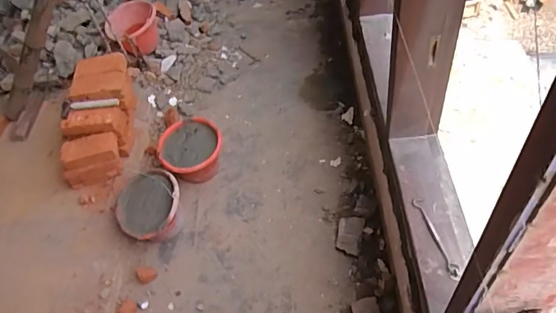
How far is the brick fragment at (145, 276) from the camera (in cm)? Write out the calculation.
Endpoints: (135, 274), (157, 274)
True size ≈ 7.3 cm
Size in the image = 157 - 135 = 22 px
Focal length ≈ 440 px
Distance = focal length × true size / size in the image = 440 × 7.3 / 22 = 146.0 cm
